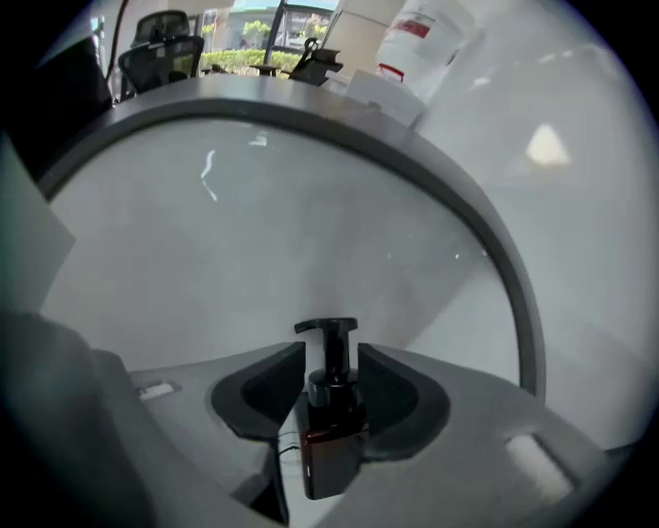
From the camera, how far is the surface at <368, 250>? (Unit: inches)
3.8 inches
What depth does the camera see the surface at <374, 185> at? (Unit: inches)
3.2 inches
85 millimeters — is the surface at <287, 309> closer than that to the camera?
No
